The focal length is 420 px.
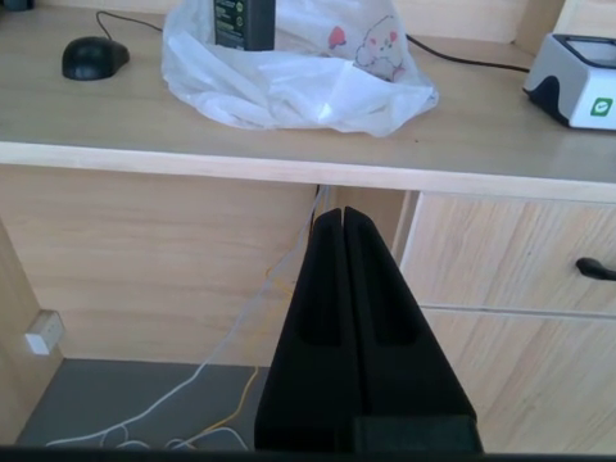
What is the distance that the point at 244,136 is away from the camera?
0.350 m

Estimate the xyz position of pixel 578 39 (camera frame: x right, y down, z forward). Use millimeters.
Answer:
(295, -210, 461)

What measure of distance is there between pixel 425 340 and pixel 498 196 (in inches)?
11.84

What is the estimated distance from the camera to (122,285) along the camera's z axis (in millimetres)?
1060

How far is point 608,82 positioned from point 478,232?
199 mm

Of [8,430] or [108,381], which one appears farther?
[108,381]

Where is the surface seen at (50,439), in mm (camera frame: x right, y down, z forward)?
(-656, 531, 1051)

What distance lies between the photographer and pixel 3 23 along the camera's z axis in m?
0.592

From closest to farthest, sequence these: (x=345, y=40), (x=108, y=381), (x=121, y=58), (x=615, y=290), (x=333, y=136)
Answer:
(x=333, y=136) → (x=615, y=290) → (x=121, y=58) → (x=345, y=40) → (x=108, y=381)

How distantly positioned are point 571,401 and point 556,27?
0.529 m

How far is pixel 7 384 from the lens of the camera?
0.984 meters

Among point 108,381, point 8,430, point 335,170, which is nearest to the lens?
point 335,170

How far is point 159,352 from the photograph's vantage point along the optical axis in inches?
48.59

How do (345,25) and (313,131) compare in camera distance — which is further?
(345,25)

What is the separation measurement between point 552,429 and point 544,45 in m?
0.477

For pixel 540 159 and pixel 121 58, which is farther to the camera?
pixel 121 58

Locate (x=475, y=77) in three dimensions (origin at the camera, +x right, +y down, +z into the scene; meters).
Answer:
(0.213, -0.195, 0.539)

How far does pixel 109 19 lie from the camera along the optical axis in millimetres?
653

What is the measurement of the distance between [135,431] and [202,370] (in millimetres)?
225

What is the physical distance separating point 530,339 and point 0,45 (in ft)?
2.338

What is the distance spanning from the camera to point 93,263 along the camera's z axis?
3.322 feet

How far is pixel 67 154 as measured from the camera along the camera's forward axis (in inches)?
12.69

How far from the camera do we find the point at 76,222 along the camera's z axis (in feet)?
3.064
